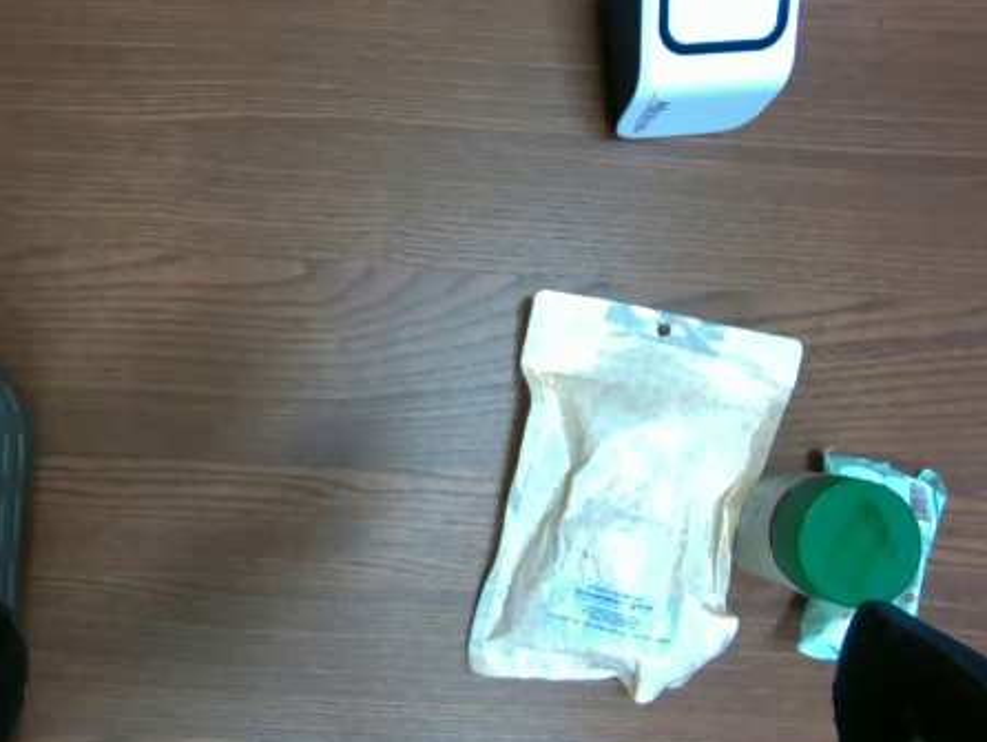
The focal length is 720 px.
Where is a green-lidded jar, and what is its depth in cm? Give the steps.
Position in the image: (826, 526)
Edges: (813, 596), (847, 477)
Size in pixels = sqrt((847 - 813)^2 + (596 - 477)^2) = 124 px
True size: about 6.3 cm
Depth = focal length * true size / size in pixels = 720 * 6.3 / 124 = 36.6 cm
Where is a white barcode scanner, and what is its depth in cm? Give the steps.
Position in the image: (700, 45)
Edges: (607, 65), (791, 65)
Size in pixels = 791 - 607 = 184 px
True size: about 9.9 cm
Depth = focal length * true size / size in pixels = 720 * 9.9 / 184 = 38.7 cm
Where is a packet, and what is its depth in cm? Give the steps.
Position in the image: (660, 388)
Edges: (597, 679), (669, 316)
Size in pixels = sqrt((669 - 597)^2 + (679 - 316)^2) = 370 px
True size: about 21.7 cm
Depth = focal length * true size / size in pixels = 720 * 21.7 / 370 = 42.2 cm
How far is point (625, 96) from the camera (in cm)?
41.9
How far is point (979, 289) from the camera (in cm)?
46.0
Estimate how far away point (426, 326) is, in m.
0.435
